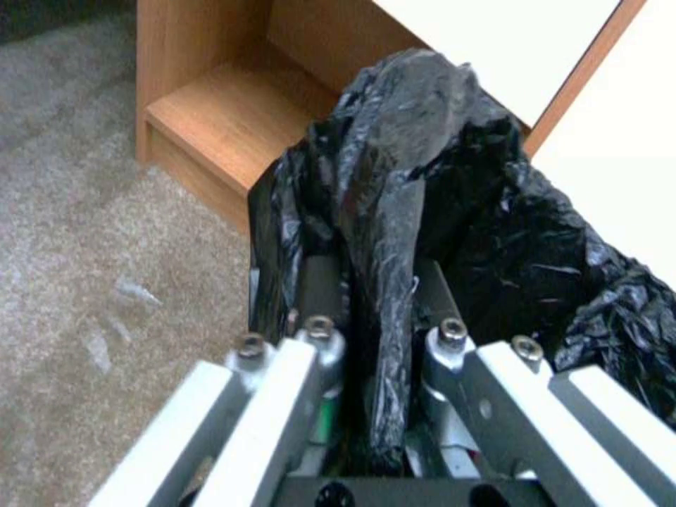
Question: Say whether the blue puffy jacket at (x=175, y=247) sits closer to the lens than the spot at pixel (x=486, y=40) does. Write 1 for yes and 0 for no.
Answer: No blue puffy jacket in this image.

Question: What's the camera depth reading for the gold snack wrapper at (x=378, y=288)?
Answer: Not in this picture.

